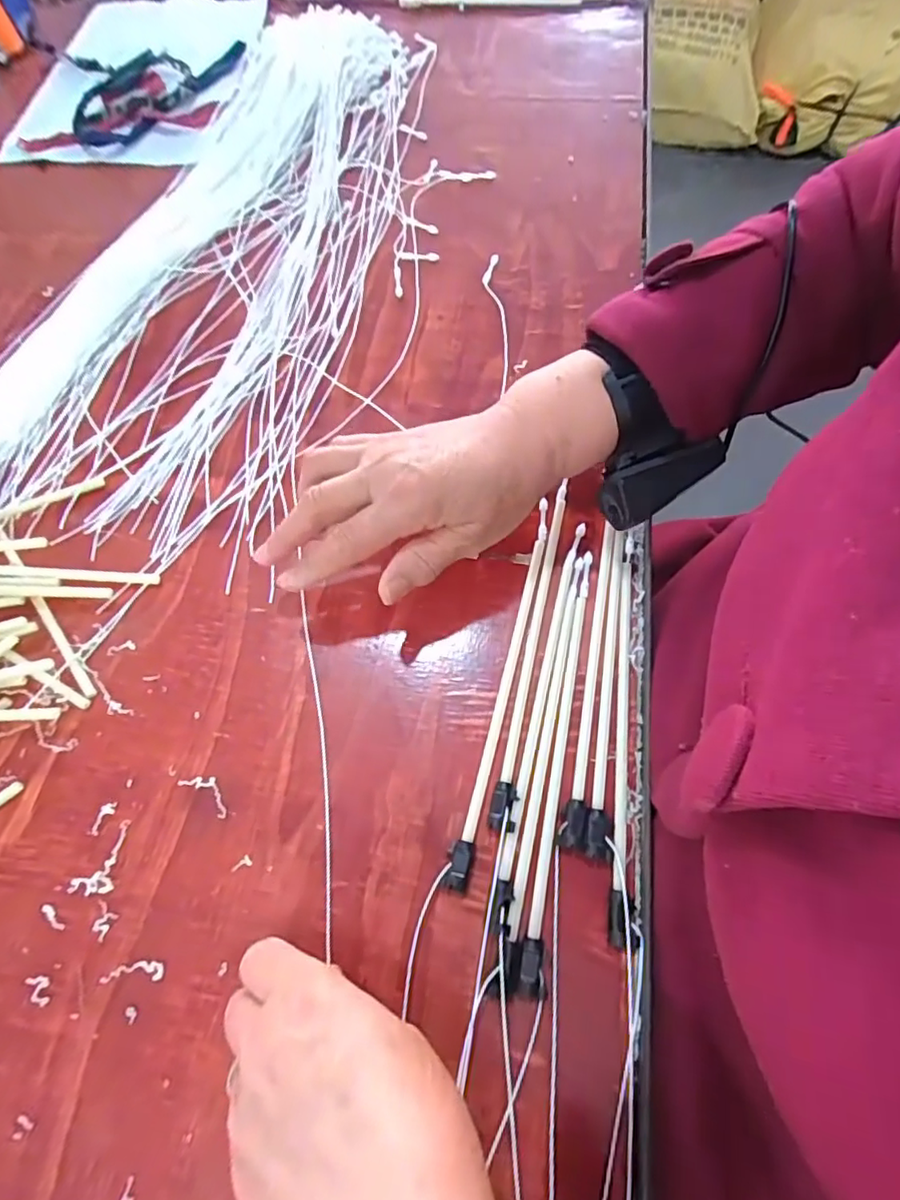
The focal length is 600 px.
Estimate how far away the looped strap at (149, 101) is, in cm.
59.1
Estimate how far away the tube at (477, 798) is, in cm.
33.3
